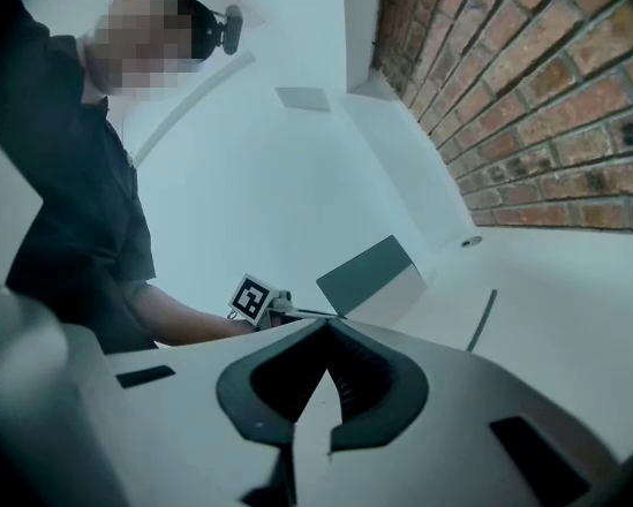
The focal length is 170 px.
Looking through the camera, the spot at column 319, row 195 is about 72.2 cm away.
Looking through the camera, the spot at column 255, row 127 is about 73.1 cm away.
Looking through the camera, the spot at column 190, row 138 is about 81.0 cm away.
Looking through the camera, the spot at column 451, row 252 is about 43.9 cm away.
